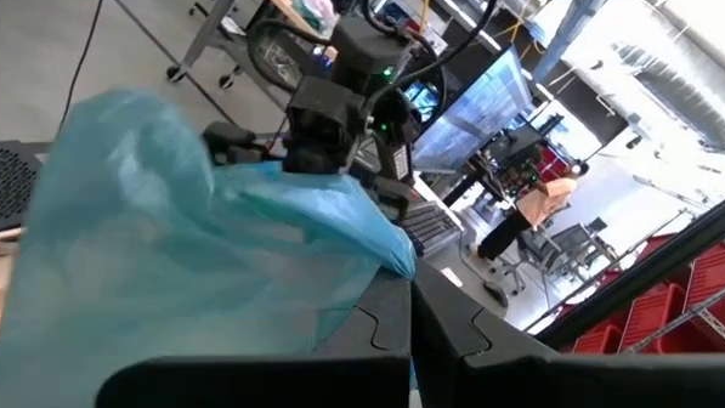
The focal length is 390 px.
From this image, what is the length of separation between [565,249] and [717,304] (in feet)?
10.54

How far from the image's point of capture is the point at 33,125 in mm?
1876

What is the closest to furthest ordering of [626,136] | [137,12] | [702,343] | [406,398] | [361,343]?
[406,398] < [361,343] < [702,343] < [137,12] < [626,136]

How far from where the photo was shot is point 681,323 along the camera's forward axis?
1.57 metres

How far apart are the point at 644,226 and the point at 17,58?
5.62 meters

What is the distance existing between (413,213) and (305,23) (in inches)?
72.04

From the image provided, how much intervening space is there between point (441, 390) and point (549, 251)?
5.04 metres

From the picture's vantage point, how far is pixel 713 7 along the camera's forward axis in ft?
10.32

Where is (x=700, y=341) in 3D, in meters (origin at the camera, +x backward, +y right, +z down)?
(-1.543, 1.379, 0.563)

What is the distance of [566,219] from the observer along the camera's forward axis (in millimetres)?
4661

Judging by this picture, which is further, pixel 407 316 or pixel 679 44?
pixel 679 44

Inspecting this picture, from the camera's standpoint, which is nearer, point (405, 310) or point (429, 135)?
point (405, 310)

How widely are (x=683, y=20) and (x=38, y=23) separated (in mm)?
4979

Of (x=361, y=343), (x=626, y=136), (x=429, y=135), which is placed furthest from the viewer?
(x=626, y=136)

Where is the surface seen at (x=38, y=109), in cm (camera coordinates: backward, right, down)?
(-196.7, -159.4, -46.3)

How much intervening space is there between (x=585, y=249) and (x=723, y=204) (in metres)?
4.47

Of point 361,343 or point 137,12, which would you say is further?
point 137,12

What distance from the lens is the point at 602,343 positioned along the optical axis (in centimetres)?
190.9

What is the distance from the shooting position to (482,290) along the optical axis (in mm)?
1451

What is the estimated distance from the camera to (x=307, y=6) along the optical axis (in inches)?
102.43

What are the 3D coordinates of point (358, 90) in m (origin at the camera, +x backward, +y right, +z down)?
(-0.353, -0.003, -0.101)

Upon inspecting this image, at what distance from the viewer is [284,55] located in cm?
337.0

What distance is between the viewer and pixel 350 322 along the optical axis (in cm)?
6.8
